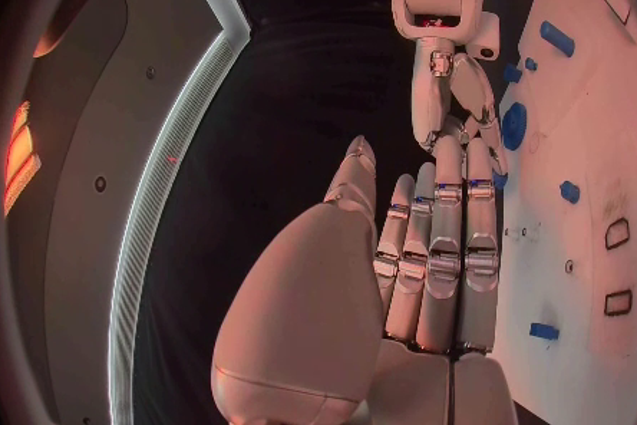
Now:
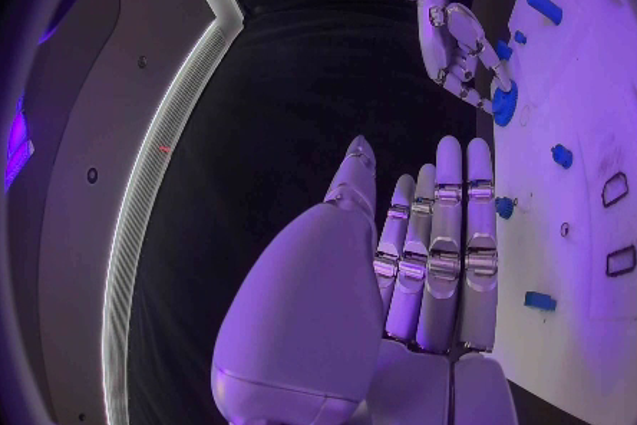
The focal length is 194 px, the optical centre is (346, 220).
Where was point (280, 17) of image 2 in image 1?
[287, 30]
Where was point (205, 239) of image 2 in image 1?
[213, 251]
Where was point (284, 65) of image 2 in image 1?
[291, 78]
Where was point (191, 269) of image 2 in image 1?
[198, 280]
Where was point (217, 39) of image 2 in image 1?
[224, 51]
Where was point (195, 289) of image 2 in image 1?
[202, 300]
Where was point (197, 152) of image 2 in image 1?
[204, 164]
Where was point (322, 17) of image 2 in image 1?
[328, 30]
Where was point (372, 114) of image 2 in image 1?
[379, 129]
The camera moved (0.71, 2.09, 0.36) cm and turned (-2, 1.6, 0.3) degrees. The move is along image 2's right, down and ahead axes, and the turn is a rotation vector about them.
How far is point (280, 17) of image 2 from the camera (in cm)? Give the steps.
Same point in image 1: (287, 30)
Lens distortion: too large to triangulate
Depth by eye ~ 92.3 cm
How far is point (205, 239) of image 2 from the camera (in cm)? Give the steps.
Same point in image 1: (213, 251)
Lens distortion: too large to triangulate
Depth by eye ~ 70.5 cm
